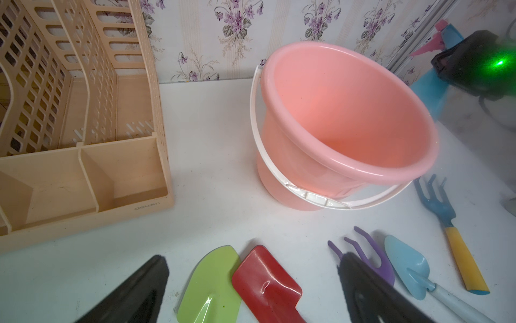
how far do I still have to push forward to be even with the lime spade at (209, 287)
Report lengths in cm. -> 7.8 cm from the fingertips.
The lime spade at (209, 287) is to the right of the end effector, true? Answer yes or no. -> No.
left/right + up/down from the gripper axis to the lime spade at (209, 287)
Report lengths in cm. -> You'd move 6.0 cm to the left and 15.9 cm down.
